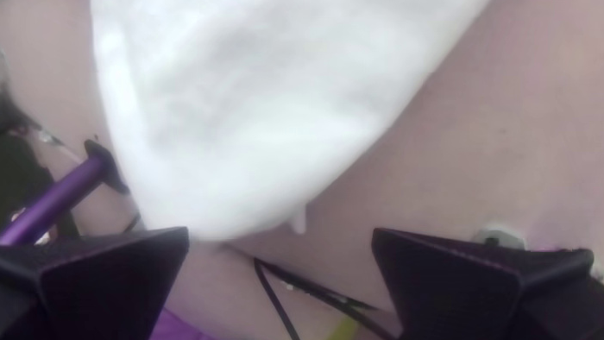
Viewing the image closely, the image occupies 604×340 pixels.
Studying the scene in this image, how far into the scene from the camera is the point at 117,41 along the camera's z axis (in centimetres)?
11.6

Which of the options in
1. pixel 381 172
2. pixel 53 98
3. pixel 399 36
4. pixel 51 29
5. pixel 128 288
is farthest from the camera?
pixel 53 98

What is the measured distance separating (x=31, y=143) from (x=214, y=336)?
48.9 cm

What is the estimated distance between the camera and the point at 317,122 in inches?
4.42

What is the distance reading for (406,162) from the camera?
122 mm

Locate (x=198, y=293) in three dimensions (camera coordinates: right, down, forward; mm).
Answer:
(-128, 158, 335)

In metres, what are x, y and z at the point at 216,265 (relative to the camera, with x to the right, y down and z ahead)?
(-0.078, 0.088, 0.255)

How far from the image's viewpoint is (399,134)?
4.57 inches

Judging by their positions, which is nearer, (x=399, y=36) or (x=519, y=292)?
(x=519, y=292)

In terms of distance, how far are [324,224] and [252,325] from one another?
23.9 cm

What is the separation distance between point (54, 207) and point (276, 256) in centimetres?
19.4

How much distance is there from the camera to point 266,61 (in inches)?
4.15

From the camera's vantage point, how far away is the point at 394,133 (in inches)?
4.59

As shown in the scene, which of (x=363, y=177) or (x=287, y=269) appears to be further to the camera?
(x=287, y=269)

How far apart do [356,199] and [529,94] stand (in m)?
0.094

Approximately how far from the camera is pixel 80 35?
155mm

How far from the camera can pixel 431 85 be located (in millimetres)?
99

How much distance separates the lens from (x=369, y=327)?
0.678ft

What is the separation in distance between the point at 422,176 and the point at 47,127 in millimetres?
420

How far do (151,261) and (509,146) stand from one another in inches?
5.27

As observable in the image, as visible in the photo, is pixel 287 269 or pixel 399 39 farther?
pixel 287 269

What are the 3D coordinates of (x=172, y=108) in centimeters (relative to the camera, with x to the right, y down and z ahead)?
(-5.9, -2.8, 12.3)

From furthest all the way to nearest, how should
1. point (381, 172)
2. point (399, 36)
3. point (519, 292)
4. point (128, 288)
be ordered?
point (381, 172) → point (399, 36) → point (128, 288) → point (519, 292)
